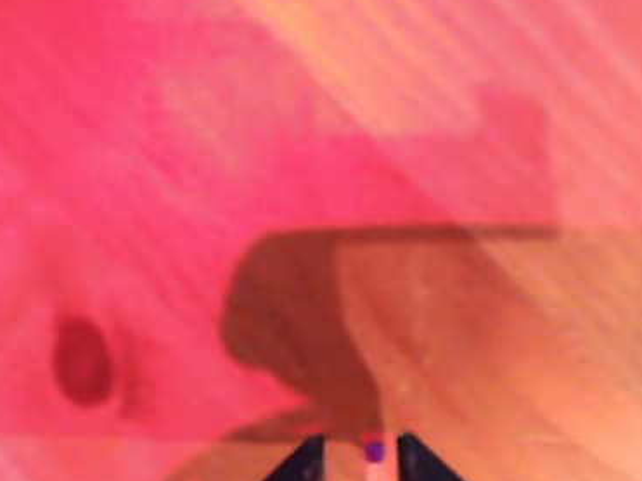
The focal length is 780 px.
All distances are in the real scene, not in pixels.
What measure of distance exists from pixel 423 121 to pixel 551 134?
0.071ft

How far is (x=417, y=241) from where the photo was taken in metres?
0.14

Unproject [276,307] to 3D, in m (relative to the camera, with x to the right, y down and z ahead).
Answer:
(-0.008, 0.012, 0.137)

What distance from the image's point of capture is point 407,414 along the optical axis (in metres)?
0.14

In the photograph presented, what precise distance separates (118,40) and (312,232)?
46mm

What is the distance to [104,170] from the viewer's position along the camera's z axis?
137mm

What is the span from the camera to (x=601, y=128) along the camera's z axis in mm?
132

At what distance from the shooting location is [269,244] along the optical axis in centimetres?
13.6

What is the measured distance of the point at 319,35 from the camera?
133mm

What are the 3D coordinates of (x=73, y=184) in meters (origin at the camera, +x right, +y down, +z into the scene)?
(-0.043, -0.010, 0.137)

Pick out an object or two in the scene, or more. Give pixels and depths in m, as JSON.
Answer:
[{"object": "tiny blue ball-headed metal pin", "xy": [372, 452], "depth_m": 0.139}]

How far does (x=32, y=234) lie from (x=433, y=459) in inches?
3.10

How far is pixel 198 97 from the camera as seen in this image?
5.31 inches

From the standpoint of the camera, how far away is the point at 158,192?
0.14 m

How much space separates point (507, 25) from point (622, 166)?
3.0 cm
